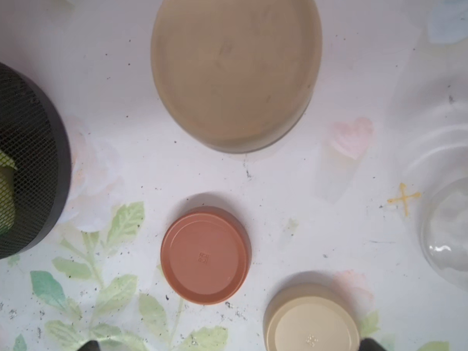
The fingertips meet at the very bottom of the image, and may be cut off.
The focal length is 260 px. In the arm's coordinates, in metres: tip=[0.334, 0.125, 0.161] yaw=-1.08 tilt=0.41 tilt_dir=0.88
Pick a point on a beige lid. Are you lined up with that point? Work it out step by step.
Beige lid: pixel (236, 39)
Spot straight below the gripper: (256, 245)
Error right in the picture ≈ -0.005 m
Error up in the picture ≈ 0.120 m
Picture right, in the arm's axes = (cos(yaw), sin(yaw)) = (cos(-1.08), sin(-1.08)) = (0.471, -0.882)
Picture up, in the arm's axes = (-sin(yaw), cos(yaw)) = (0.882, 0.471)
Move = error right · picture right + error up · picture up = -0.005 · (0.471, -0.882) + 0.120 · (0.882, 0.471) = (0.103, 0.061) m
Target = tip + move = (0.334, 0.125) + (0.103, 0.061) = (0.437, 0.186) m
Length of the move = √(0.103² + 0.061²) = 0.120 m
Lined up (within 0.02 m)? 0.120 ≥ 0.02, so no
